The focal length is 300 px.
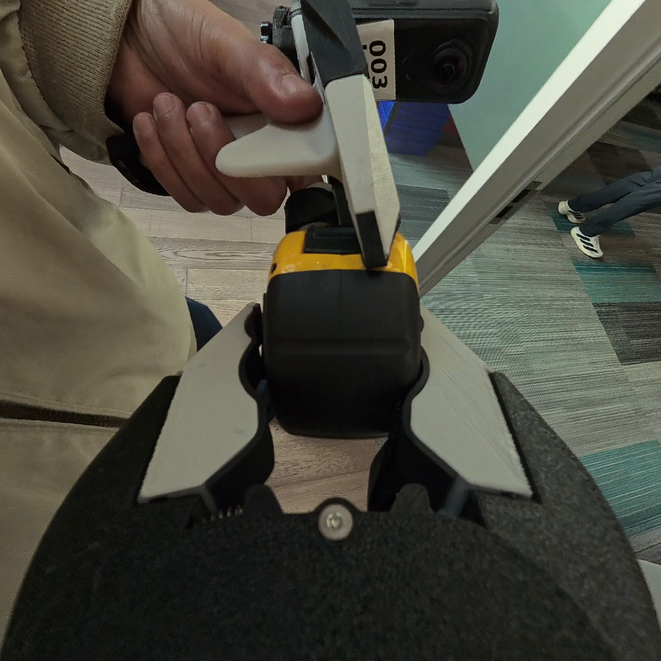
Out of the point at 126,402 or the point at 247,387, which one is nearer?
the point at 247,387

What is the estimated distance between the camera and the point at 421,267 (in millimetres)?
867

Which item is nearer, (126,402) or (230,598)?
(230,598)

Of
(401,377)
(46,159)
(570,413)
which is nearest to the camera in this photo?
(401,377)

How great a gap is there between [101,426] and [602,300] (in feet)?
9.474

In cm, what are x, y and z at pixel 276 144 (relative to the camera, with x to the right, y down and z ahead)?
(-2.0, -7.0, 11.2)

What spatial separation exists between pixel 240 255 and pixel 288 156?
59.80 inches

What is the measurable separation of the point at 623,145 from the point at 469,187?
417.5 cm

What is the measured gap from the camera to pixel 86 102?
6.38 inches

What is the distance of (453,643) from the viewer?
0.126ft

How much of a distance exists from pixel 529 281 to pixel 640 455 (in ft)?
3.961

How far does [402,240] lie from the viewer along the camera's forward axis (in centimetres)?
9.9

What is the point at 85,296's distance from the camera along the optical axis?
0.594ft

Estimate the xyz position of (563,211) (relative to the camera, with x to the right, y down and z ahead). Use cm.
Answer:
(190.9, -97.3, 236.6)

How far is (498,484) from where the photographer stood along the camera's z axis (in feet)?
0.196

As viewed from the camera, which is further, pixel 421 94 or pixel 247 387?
pixel 421 94

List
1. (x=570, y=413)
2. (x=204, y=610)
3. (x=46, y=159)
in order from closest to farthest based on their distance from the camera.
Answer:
1. (x=204, y=610)
2. (x=46, y=159)
3. (x=570, y=413)

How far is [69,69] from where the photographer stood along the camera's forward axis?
6.02 inches

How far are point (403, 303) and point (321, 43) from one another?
0.103 metres

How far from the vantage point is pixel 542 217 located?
2306 millimetres

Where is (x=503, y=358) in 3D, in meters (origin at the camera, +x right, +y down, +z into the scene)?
(1.019, 0.160, 1.709)

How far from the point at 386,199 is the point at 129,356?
0.703 feet

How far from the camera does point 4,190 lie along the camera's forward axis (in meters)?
0.139
